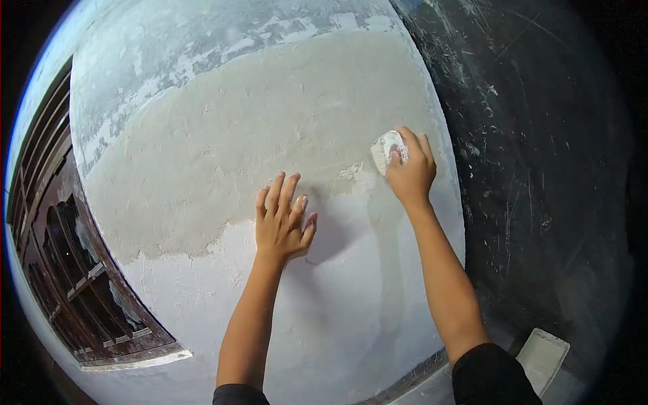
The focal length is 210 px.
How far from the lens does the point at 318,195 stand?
15.48 inches

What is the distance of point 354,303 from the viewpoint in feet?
1.553

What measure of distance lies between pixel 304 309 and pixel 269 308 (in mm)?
163

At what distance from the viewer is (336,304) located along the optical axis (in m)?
0.456

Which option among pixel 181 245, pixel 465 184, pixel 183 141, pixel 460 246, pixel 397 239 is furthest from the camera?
pixel 465 184

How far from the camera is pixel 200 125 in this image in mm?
297

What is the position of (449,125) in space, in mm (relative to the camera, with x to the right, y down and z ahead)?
(403, -262, 534)

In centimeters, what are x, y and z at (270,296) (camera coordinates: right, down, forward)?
(-8.5, 14.2, 30.2)

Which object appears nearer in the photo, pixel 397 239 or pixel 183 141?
pixel 183 141

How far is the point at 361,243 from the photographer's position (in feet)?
1.444

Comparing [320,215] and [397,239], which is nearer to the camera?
[320,215]

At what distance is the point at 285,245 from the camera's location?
34.3cm

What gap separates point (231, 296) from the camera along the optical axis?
373 mm

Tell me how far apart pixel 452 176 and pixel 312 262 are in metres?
0.437

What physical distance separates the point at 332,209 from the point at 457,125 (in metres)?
0.486

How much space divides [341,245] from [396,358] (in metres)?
0.611

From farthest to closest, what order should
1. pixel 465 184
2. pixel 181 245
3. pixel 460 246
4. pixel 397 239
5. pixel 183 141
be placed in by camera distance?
1. pixel 465 184
2. pixel 460 246
3. pixel 397 239
4. pixel 181 245
5. pixel 183 141

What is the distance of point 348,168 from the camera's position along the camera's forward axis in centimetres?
40.2

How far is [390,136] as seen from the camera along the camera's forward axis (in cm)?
34.1

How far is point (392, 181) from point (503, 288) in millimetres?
958

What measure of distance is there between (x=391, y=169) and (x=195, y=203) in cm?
34.4

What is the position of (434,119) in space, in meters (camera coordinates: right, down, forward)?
(0.284, -0.226, 0.442)

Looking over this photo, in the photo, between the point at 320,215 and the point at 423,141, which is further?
the point at 320,215
